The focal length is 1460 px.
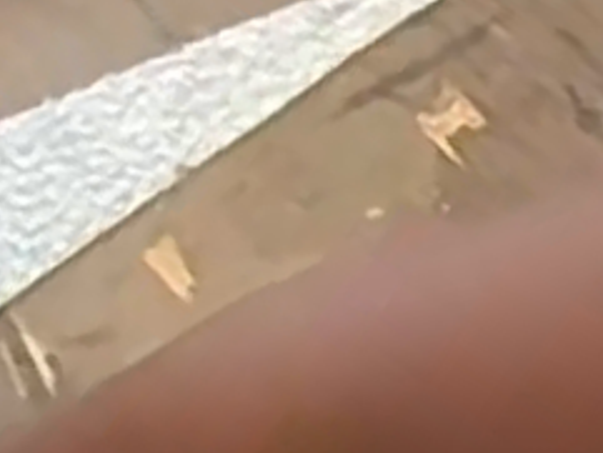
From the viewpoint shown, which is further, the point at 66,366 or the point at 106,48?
the point at 106,48

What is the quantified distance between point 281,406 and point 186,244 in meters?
0.30

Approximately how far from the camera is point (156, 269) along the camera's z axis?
53.5cm

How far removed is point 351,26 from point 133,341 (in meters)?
0.18

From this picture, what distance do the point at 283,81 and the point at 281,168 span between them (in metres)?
0.05

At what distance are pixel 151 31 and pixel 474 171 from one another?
0.16 m

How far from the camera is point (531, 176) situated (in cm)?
55.9

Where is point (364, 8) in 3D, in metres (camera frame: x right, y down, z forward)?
(0.027, -0.092, 0.617)

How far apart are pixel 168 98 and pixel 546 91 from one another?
152 mm

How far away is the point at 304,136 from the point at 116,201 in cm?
7.8

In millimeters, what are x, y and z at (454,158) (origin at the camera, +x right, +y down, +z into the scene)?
(59, -26, 567)

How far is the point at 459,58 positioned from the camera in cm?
60.0

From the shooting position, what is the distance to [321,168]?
1.840 ft

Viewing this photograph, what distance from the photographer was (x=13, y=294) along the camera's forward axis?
0.53 meters

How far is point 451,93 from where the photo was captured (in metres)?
0.59

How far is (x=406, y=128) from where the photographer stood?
1.883ft

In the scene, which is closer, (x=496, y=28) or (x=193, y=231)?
(x=193, y=231)

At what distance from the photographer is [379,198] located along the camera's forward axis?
1.808ft

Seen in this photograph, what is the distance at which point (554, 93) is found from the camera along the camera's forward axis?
1.923 ft

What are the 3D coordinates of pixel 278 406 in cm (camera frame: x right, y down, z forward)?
(-0.4, 3.0, 24.4)

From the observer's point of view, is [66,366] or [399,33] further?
[399,33]
